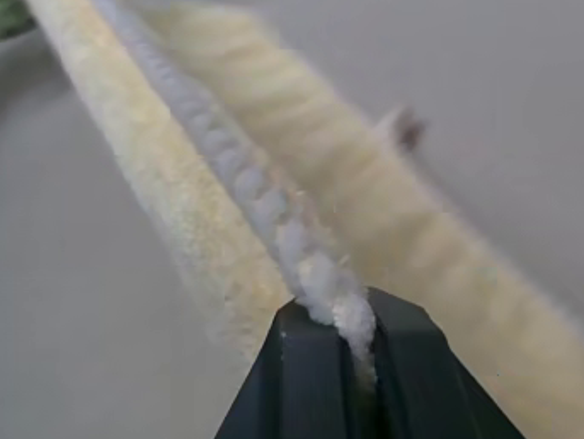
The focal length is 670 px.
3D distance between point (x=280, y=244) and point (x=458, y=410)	4.0 cm.
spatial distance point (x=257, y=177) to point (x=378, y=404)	4.9 cm.
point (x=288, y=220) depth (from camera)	10.0 cm.
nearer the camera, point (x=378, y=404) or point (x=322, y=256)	Point (x=378, y=404).
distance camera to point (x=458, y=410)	6.7 cm.
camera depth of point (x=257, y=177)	11.0 cm.
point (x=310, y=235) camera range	9.8 cm.
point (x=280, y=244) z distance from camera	10.0 cm.
